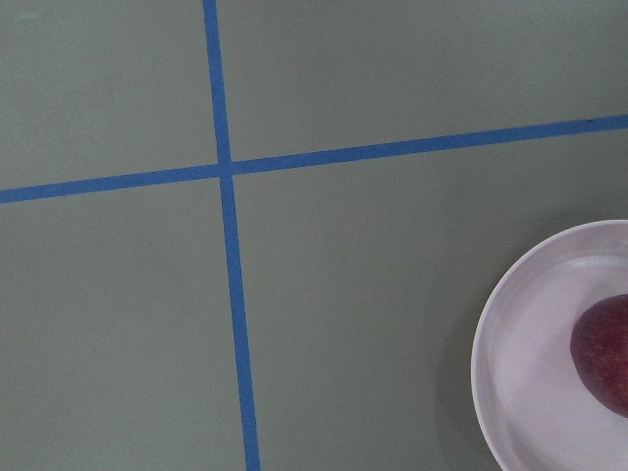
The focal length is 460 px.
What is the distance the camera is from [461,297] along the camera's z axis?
32.4 centimetres

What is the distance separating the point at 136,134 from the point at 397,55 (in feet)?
0.676

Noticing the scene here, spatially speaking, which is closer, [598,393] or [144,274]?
[598,393]

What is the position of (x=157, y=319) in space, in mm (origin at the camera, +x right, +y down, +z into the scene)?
(-115, 60, 335)

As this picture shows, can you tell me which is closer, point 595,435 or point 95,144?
point 595,435

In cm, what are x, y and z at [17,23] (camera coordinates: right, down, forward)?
(-23.7, -17.1, 36.0)

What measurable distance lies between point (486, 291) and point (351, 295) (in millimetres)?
95

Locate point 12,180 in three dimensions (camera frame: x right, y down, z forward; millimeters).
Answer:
(-232, -44, 349)

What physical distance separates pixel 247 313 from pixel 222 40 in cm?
20.9

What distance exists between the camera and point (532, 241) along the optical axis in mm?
325

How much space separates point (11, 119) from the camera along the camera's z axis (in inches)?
13.92

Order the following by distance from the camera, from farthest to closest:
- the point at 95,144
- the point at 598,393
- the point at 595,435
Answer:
the point at 95,144 → the point at 595,435 → the point at 598,393

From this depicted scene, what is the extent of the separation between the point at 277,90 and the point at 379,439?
26.4 centimetres

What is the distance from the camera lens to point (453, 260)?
327mm

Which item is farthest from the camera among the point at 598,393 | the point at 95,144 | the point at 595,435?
the point at 95,144

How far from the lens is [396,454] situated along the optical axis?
31.8 centimetres

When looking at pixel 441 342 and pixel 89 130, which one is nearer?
pixel 441 342

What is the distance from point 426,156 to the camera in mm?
334

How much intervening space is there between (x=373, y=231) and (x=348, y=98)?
0.332 feet

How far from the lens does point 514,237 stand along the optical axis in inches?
12.82

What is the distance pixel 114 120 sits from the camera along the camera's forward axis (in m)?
0.349

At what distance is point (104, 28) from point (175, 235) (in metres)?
0.174

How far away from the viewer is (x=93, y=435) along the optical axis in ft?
1.085
